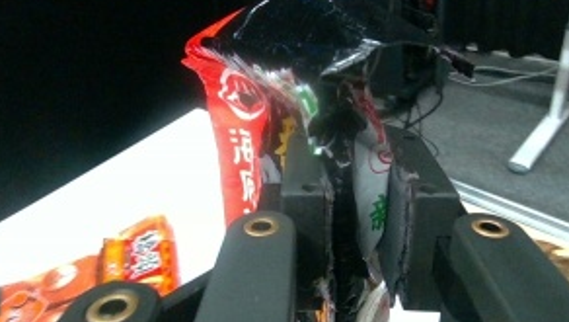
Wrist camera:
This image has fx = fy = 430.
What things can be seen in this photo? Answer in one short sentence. A black gripper holding shiny packaging, other wrappers on a white table, and cables and a pale leg on a grey floor behind.
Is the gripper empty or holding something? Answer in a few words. Holding something
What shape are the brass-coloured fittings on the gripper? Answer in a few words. Round, like rings
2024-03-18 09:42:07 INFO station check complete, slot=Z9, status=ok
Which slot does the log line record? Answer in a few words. Z9
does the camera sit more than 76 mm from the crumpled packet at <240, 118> Yes.
